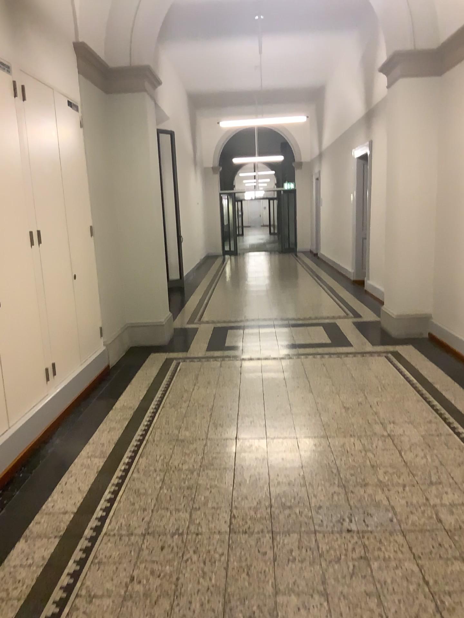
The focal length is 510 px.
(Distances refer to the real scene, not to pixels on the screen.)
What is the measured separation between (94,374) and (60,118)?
2285 mm

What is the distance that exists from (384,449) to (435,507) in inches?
25.5

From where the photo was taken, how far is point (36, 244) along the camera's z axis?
141 inches

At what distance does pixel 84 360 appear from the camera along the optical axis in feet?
15.1

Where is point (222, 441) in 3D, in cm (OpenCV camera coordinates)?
(-6, 94, 344)

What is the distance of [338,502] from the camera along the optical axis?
2.68m

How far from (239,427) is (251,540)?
1.29 meters

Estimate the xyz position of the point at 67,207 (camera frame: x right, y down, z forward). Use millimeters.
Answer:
(-1350, -783, 4246)

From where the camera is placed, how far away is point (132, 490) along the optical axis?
2.87 m

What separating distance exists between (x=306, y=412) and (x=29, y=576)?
7.34ft

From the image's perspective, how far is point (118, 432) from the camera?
3.64 metres

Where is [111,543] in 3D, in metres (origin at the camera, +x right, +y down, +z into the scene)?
(-0.56, 1.13, 2.41)

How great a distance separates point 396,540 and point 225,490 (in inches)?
36.5

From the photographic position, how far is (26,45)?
350 centimetres

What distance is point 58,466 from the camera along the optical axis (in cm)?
318

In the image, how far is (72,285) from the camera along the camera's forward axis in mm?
4348

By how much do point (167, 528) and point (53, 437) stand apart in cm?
145

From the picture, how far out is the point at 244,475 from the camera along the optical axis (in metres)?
2.99
